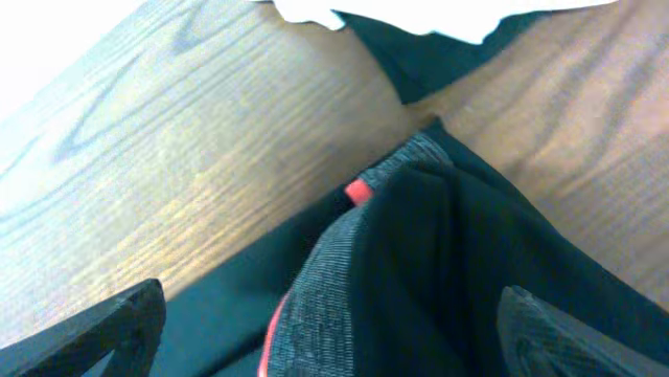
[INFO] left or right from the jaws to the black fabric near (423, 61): right
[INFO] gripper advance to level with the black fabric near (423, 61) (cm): 12
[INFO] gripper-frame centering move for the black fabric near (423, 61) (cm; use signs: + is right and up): 5, 6
